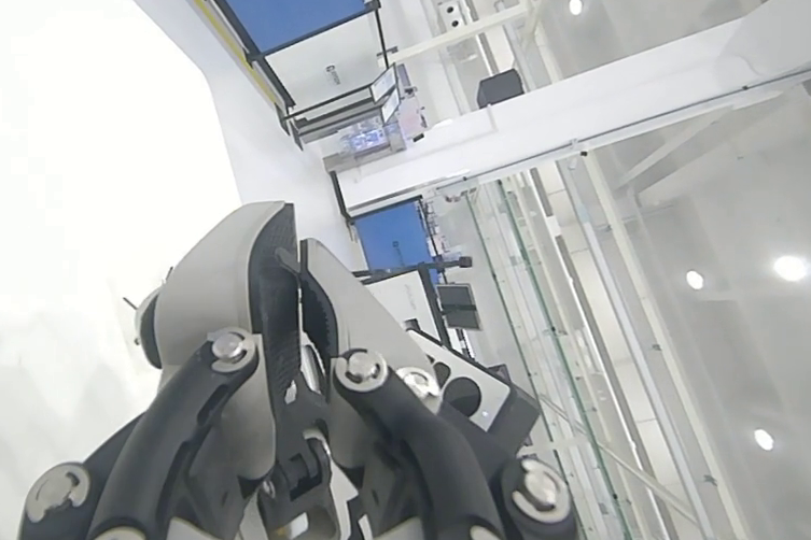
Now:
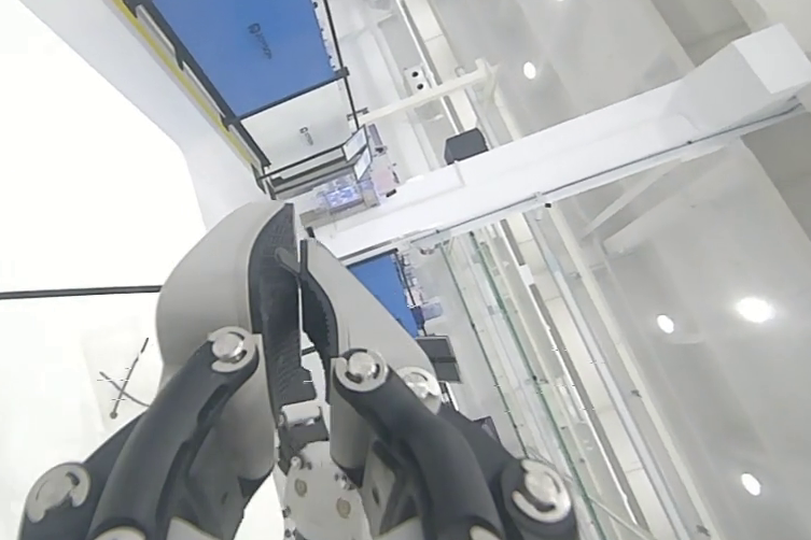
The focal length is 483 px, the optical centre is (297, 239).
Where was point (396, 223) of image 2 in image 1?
[422, 169]
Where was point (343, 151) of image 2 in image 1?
[370, 91]
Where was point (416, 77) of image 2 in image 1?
[451, 13]
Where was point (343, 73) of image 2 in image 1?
[374, 6]
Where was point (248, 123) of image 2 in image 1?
[273, 59]
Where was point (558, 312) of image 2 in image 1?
[583, 264]
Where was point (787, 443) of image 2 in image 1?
[808, 402]
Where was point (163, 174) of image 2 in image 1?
[185, 103]
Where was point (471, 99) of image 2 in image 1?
[509, 37]
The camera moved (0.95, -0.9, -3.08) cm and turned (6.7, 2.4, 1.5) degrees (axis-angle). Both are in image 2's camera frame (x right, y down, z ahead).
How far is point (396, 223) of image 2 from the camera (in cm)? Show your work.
Match in image 1: (422, 169)
Lens distortion: small
Without the rotation = (422, 169) rotated by (-6.7, -2.4, -1.5) degrees = (398, 223)
Parallax in x = 398 - 396 = 2 px, too small to triangulate
Depth ~ 383.7 cm
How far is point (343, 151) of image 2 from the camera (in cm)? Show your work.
Match in image 1: (370, 91)
Lens distortion: small
Without the rotation = (370, 91) rotated by (-6.7, -2.4, -1.5) degrees = (345, 150)
Parallax in x = 345 - 343 = 2 px, too small to triangulate
Depth ~ 366.4 cm
